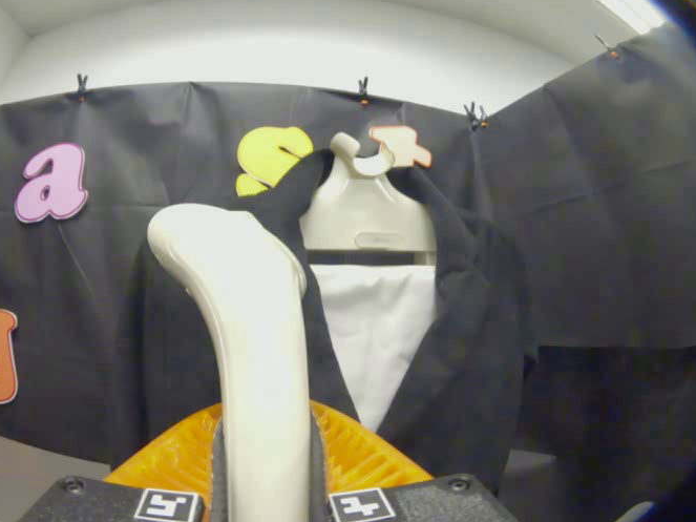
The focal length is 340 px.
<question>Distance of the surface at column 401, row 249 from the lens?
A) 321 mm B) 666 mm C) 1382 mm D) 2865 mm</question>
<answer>A</answer>
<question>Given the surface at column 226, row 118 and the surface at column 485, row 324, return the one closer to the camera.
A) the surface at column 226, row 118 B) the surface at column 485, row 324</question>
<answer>B</answer>
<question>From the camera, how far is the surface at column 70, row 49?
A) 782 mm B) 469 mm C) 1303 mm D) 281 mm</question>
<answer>A</answer>
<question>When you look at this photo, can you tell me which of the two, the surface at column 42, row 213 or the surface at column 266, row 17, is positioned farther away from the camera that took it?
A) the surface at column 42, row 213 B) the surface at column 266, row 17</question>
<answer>B</answer>
